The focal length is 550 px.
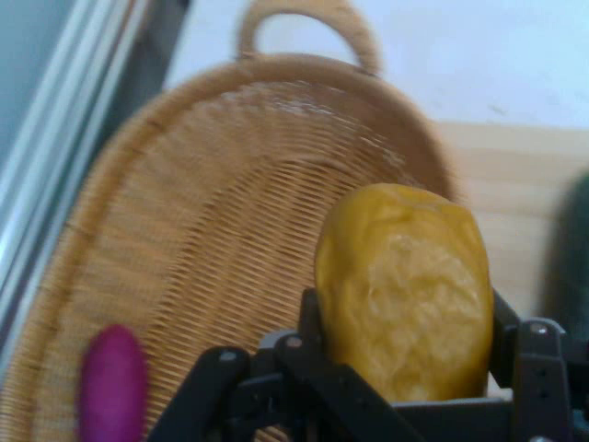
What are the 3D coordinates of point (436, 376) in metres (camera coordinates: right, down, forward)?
(0.035, 0.039, 0.140)

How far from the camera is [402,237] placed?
149 mm

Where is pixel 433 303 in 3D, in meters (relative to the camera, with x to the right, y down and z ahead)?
(0.035, 0.021, 0.144)

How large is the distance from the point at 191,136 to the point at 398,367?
12.84 inches

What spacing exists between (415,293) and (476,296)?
0.053 feet

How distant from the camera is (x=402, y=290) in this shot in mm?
145

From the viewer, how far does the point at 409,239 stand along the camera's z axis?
0.487ft

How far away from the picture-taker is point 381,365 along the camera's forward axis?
13.9 cm

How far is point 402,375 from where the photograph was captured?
139mm

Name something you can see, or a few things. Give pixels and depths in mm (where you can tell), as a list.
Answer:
- purple vegetable [111,385]
- yellow pepper [405,291]: 145 mm
- basket [212,238]

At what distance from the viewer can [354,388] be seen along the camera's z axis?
0.108 metres

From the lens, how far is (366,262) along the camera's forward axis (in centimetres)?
14.6

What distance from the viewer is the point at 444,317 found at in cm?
14.3

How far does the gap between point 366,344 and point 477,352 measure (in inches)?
1.13

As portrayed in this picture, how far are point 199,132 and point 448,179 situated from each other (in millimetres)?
198
